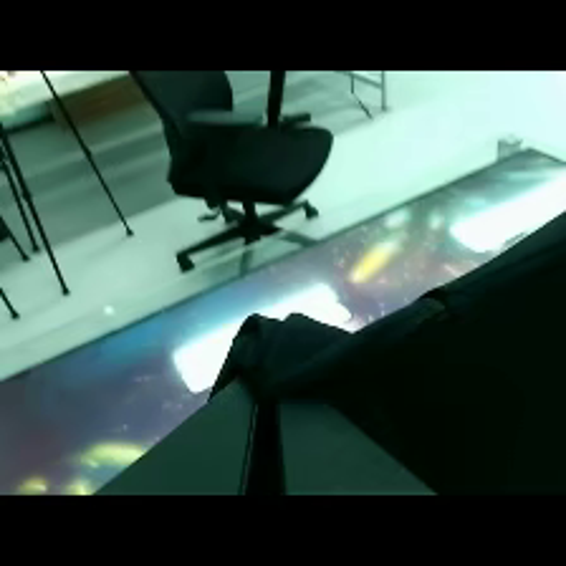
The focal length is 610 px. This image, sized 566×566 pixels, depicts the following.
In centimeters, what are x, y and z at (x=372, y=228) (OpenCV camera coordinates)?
(21.9, -13.0, 122.8)

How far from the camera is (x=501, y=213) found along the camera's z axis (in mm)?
1195

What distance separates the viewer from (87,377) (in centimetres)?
104.5

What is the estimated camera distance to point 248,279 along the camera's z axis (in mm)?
1172

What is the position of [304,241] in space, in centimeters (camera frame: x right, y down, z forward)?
(8.2, -10.5, 123.5)

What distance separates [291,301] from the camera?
3.611 ft

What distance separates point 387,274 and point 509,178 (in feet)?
1.302

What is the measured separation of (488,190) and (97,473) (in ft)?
3.063

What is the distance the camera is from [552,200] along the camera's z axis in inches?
47.07

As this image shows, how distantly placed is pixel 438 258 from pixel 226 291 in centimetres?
40.0

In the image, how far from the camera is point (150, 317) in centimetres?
114.1

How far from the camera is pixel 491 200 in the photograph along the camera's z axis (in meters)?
1.229

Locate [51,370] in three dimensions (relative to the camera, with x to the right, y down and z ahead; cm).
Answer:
(-37.7, 13.7, 107.8)

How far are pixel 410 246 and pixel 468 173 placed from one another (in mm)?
283

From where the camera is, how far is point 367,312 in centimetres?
104.7

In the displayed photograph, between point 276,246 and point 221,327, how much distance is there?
241mm

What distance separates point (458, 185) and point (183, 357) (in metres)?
0.695

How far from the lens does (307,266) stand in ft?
3.830
